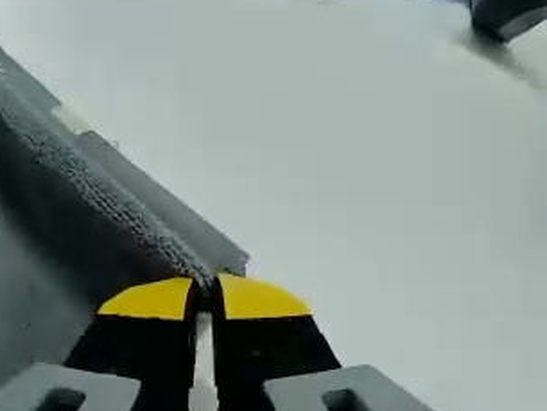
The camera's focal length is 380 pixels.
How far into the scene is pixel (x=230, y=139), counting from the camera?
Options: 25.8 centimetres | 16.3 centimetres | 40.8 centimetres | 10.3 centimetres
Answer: 25.8 centimetres
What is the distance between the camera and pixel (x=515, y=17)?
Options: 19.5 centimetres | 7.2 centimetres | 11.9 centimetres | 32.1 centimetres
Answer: 32.1 centimetres
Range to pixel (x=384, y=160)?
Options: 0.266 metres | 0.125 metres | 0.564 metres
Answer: 0.266 metres
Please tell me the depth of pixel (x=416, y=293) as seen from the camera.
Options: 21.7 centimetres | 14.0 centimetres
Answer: 21.7 centimetres
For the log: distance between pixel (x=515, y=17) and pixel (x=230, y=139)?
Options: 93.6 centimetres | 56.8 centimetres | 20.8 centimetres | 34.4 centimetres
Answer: 34.4 centimetres
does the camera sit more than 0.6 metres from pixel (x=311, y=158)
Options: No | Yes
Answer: No
